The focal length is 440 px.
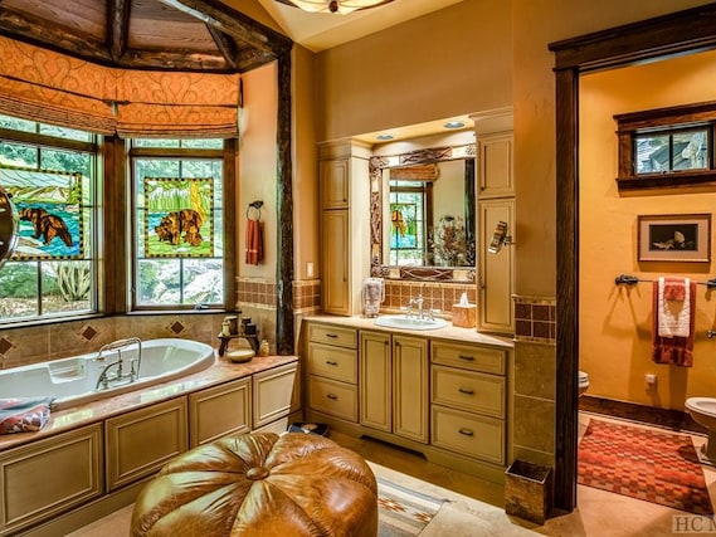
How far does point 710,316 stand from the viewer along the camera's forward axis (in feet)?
11.6

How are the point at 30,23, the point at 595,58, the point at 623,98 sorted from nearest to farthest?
the point at 595,58 → the point at 30,23 → the point at 623,98

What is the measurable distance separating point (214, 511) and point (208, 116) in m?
3.28

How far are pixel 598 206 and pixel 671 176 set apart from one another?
562 millimetres

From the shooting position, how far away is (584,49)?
234 cm

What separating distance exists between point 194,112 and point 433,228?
2.32 meters

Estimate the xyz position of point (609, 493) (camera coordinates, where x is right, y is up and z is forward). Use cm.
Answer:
(152, -136, 269)

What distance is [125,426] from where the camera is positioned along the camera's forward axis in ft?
8.20

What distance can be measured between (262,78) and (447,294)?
243 centimetres

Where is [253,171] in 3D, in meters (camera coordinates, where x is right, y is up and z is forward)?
(-0.93, 0.86, 3.92)

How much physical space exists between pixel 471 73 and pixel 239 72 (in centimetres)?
208

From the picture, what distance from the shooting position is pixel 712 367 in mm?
3551

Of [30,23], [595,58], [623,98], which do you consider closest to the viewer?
[595,58]

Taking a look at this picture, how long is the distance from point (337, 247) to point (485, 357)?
161 cm

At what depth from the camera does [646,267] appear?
12.4ft

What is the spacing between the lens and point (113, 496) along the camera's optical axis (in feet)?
8.07

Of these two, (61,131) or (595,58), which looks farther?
(61,131)

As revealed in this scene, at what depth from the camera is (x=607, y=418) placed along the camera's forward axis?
12.5 ft

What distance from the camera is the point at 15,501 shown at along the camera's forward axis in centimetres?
211

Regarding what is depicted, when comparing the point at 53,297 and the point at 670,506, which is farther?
the point at 53,297

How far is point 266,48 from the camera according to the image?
11.5ft

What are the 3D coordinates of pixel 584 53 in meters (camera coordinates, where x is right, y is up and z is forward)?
(1.19, 1.13, 2.34)

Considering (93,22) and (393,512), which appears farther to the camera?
(93,22)
